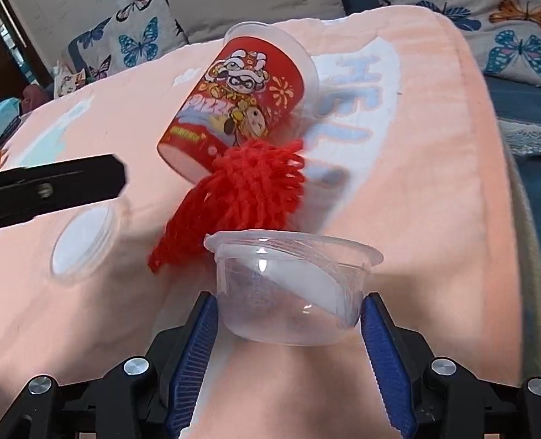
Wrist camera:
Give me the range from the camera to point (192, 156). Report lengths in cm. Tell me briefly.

Point (192, 156) sits 20.8 centimetres from the camera.

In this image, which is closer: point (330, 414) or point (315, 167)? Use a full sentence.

When point (330, 414) and point (315, 167) are compared by distance to the camera, the closer is point (330, 414).

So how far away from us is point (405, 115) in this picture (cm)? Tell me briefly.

In camera coordinates, point (405, 115) has a depth of 24.2 centimetres.

